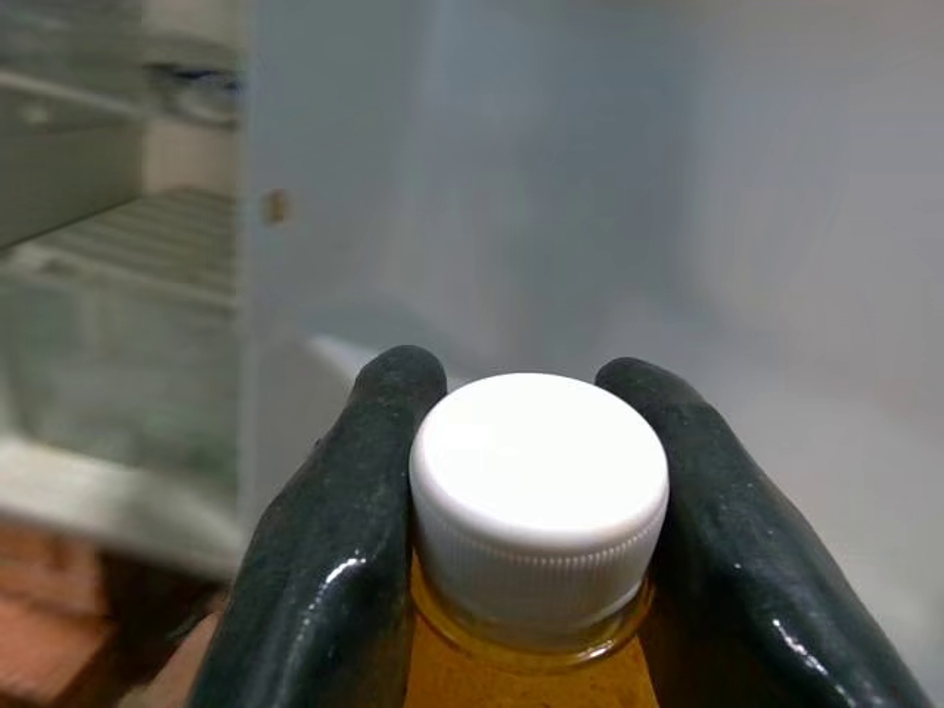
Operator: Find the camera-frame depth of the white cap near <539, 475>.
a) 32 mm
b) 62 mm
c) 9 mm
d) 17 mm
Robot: b) 62 mm
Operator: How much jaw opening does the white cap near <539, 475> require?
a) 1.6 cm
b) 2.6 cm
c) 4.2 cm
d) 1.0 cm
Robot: b) 2.6 cm
